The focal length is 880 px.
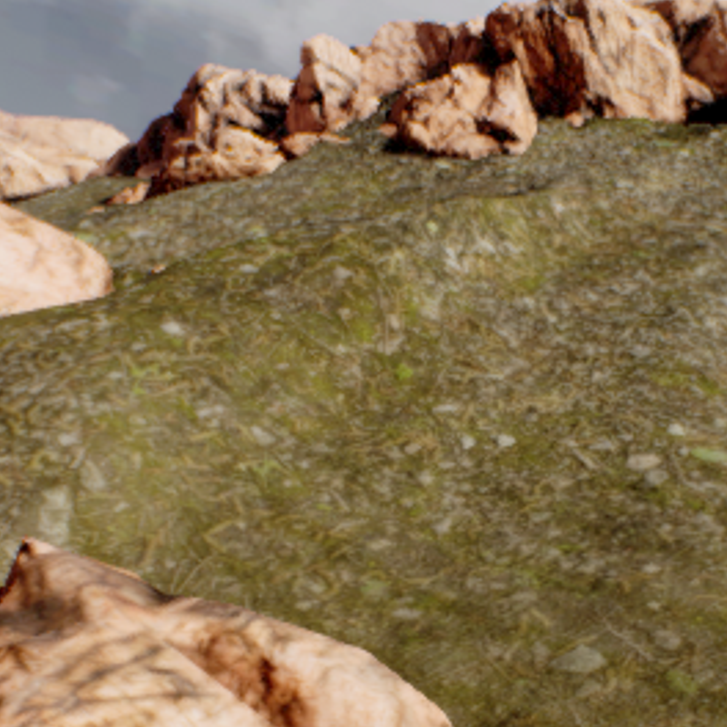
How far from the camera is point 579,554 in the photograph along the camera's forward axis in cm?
2640

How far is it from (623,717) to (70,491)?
18346mm

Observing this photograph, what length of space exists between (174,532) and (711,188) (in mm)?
52606

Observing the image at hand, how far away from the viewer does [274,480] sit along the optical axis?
1251 inches

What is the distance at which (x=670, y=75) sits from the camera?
265 feet

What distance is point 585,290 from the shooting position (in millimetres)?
48872

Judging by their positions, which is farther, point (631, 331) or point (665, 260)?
point (665, 260)

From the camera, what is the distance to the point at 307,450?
3390cm

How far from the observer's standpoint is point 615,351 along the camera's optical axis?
138ft

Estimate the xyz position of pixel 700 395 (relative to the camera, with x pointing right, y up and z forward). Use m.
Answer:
(14.82, -1.32, 37.40)

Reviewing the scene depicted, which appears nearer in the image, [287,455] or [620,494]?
[620,494]

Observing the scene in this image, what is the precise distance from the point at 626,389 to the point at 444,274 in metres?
13.2

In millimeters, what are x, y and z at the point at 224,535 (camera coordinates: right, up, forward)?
(-4293, -5559, 28440)

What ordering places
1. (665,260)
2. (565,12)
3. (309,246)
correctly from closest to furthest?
(309,246) → (665,260) → (565,12)

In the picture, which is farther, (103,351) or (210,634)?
(103,351)

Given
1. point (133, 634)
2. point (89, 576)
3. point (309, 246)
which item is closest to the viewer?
point (133, 634)

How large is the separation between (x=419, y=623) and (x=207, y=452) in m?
11.7

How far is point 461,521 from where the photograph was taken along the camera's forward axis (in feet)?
96.6

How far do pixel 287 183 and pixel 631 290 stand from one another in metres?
35.8

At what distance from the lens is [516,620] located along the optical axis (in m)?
23.2

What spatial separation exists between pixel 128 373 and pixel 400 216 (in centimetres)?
2102

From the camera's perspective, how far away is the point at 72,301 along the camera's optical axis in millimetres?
47311

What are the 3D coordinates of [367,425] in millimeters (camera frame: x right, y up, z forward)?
(309, -2625, 36084)
